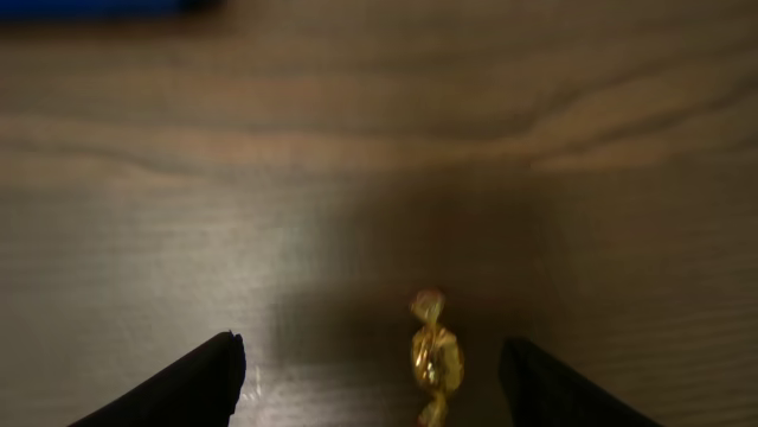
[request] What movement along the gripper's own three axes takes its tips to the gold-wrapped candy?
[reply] Right 2.2 centimeters / down 4.6 centimeters / forward 3.8 centimeters
